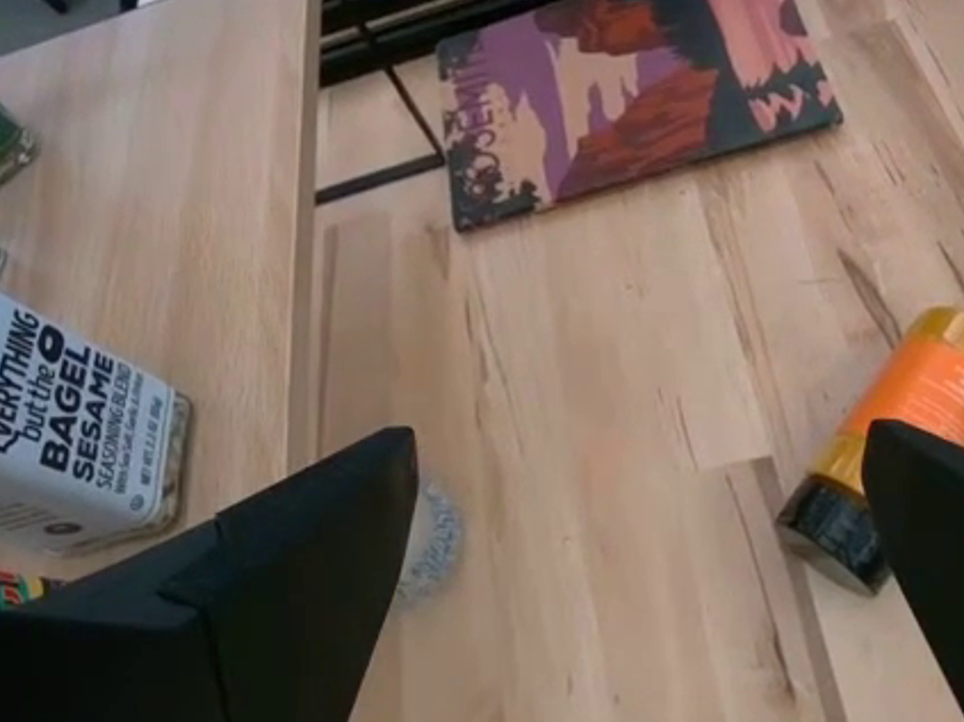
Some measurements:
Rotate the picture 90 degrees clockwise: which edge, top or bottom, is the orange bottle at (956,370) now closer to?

bottom

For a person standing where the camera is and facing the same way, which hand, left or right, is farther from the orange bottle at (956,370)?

left

